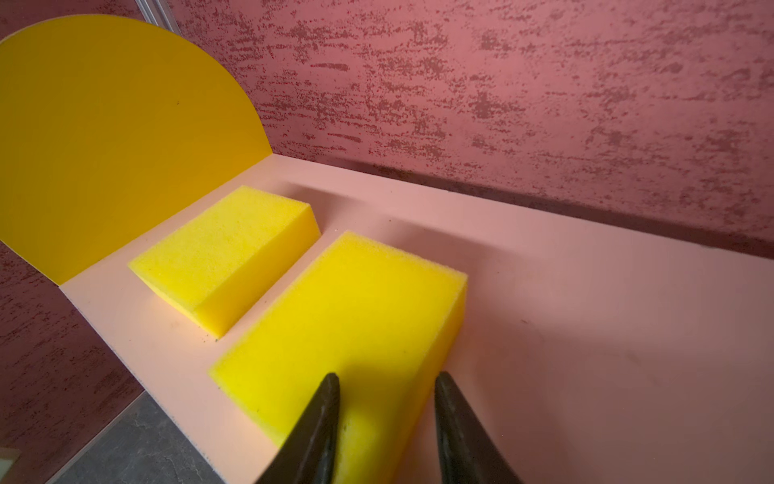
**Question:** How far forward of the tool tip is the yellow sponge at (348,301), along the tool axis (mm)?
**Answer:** 32

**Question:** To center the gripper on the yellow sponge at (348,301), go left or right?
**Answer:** left

